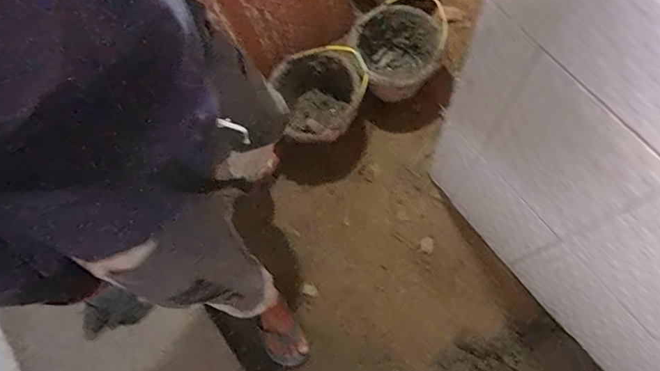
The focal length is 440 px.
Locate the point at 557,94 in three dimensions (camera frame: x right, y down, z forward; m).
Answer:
(0.342, -0.137, 0.644)

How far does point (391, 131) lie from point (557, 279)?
2.263ft

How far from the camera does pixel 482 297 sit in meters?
1.308

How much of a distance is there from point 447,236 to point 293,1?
880 millimetres

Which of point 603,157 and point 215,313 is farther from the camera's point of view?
point 215,313

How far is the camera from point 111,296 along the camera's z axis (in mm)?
1363

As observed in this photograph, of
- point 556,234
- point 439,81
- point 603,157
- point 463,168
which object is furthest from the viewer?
point 439,81

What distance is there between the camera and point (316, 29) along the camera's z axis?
4.782 feet

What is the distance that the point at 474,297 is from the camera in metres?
1.316

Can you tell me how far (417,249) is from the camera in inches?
54.67

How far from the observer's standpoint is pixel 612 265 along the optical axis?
2.692ft

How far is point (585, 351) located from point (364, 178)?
82.3 cm

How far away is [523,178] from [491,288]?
0.531 metres

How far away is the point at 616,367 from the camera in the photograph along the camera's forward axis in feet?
3.657

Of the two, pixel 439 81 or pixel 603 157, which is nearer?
pixel 603 157

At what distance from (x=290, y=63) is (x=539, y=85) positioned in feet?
3.088

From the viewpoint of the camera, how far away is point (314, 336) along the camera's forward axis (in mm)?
1339

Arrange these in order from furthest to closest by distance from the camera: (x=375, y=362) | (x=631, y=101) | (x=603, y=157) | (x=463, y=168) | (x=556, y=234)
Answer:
(x=375, y=362) > (x=463, y=168) > (x=556, y=234) > (x=603, y=157) > (x=631, y=101)

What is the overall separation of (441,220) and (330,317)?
1.514 ft

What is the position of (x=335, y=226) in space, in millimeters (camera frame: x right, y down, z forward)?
(21, 135, 1456)

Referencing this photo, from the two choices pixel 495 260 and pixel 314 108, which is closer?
pixel 495 260

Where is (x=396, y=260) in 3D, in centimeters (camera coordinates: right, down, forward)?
(21.2, 23.8, 139.6)

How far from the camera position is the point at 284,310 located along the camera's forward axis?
134.9cm
